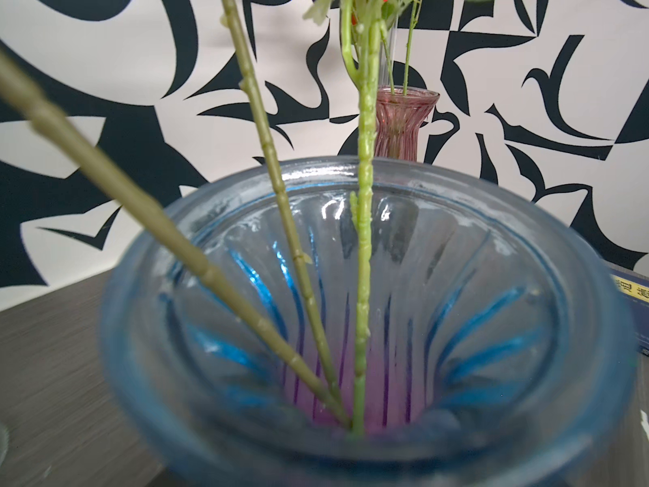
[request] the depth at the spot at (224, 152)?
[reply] Approximately 48.4 cm.
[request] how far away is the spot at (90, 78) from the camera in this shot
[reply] The camera is 34.6 cm from the spot at (90, 78).
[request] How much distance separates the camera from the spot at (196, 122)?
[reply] It's roughly 43.7 cm from the lens.
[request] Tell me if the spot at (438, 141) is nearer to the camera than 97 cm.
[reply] yes
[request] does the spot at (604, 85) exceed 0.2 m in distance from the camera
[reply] yes
